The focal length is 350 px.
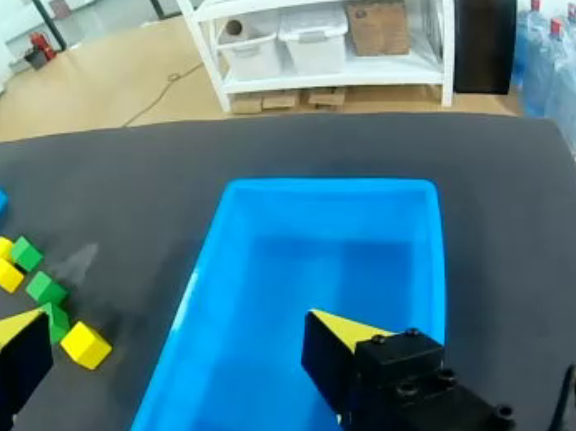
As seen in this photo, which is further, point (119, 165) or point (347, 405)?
point (119, 165)

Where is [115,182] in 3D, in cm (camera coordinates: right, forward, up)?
(-23.4, 44.0, 4.5)

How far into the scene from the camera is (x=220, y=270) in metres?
0.266

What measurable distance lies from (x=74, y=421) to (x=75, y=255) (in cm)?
20.9

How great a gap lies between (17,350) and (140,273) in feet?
0.944

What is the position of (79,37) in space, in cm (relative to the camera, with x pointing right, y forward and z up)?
(-226.5, 311.3, 206.3)

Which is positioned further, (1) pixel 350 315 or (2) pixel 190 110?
(2) pixel 190 110

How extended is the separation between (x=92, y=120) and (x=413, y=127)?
2182 millimetres

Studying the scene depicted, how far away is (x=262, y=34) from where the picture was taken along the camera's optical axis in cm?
138.8

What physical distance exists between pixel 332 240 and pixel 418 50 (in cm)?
149.2

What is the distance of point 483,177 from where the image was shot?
0.335m

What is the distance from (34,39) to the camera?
299.3 centimetres

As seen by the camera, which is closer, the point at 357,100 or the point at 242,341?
the point at 242,341

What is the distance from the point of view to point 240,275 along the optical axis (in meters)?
0.300

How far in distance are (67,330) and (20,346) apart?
0.934ft

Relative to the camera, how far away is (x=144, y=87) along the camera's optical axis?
2.068 metres

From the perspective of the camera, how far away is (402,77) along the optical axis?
54.54 inches

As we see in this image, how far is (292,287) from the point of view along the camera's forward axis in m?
0.301

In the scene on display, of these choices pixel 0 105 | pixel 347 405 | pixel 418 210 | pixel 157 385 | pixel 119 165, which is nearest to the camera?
pixel 347 405

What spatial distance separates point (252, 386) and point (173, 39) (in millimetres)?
2833

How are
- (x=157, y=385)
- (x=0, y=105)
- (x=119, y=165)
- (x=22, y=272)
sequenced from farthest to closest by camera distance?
(x=0, y=105) > (x=119, y=165) > (x=22, y=272) > (x=157, y=385)

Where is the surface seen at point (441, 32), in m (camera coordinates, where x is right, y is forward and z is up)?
(0.693, 1.228, 0.718)

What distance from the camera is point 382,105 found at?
1.496m
